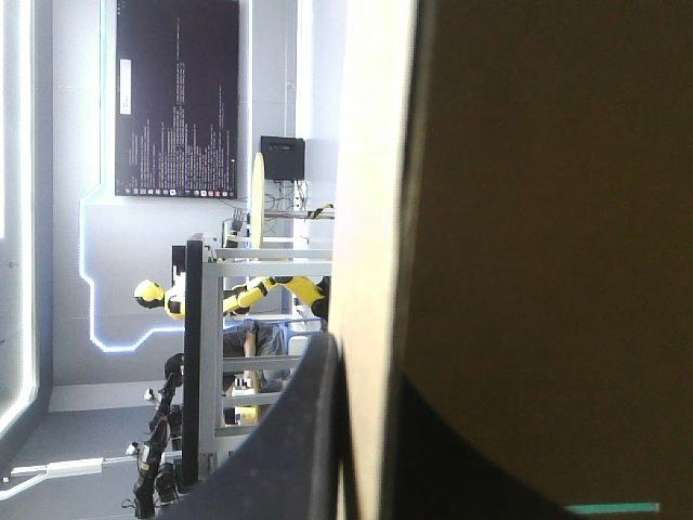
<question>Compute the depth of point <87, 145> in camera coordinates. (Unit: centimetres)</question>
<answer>396.8</answer>
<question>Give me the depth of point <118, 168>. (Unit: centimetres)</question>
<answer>397.2</answer>
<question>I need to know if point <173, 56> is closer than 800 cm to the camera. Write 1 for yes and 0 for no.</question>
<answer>1</answer>
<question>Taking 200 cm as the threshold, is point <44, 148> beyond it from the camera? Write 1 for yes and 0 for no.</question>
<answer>1</answer>
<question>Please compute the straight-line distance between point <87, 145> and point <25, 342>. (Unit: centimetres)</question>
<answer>148.2</answer>
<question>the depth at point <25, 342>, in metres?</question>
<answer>3.860</answer>
